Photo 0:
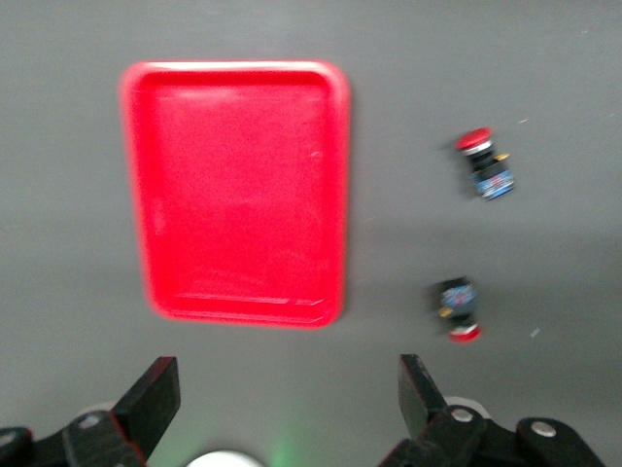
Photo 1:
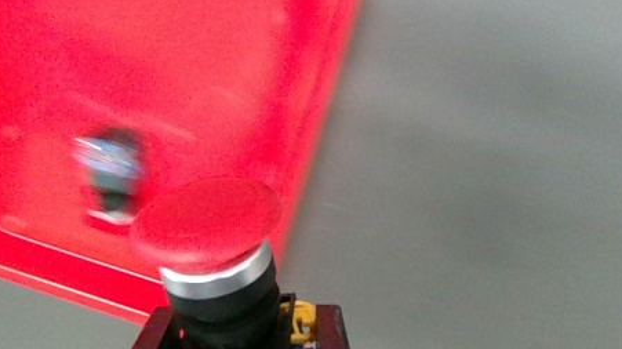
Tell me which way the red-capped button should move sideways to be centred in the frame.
Right.
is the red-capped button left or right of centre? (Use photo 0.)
Right.
